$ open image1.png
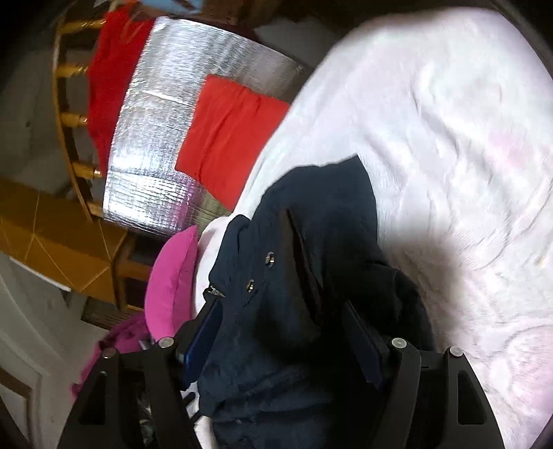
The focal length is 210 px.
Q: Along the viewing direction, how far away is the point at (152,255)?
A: 36.8in
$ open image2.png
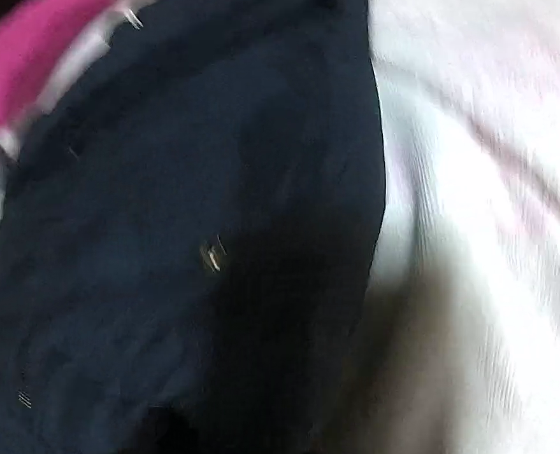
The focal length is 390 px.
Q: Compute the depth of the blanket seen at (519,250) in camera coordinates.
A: 4.9in
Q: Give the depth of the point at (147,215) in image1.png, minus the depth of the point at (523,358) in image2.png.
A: 30.7in
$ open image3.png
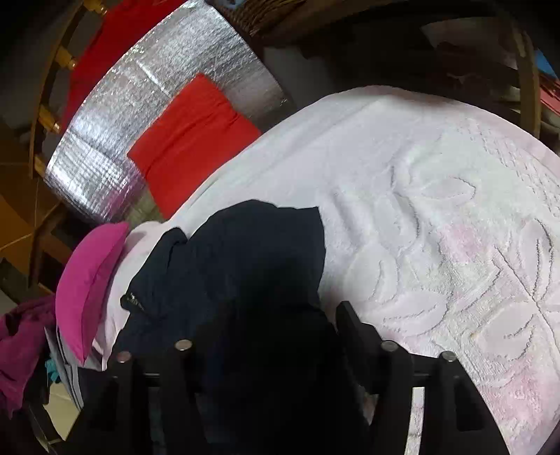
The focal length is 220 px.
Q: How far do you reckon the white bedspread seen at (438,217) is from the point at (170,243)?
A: 13.5in
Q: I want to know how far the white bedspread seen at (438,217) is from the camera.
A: 5.6in
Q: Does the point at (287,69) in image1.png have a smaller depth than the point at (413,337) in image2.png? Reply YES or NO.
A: NO
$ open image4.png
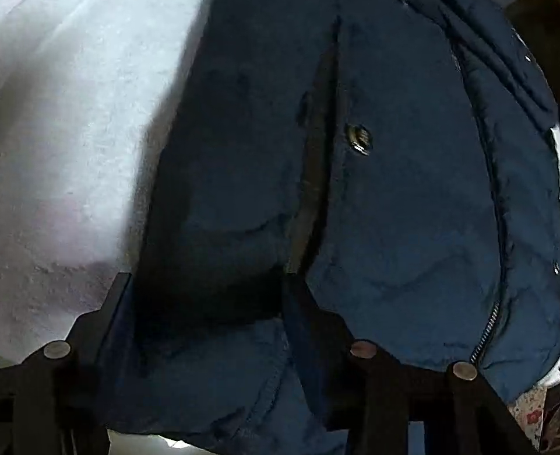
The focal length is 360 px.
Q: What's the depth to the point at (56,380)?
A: 2.4in
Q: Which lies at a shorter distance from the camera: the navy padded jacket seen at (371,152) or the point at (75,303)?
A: the point at (75,303)
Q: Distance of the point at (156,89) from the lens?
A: 5.2in
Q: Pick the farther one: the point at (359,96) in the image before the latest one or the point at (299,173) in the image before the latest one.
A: the point at (359,96) in the image before the latest one
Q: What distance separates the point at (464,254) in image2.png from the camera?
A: 5.1in
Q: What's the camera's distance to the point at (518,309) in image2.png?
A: 4.6in
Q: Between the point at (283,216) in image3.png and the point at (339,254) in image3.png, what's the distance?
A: 2.4in
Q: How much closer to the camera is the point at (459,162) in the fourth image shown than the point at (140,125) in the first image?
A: 16.1in
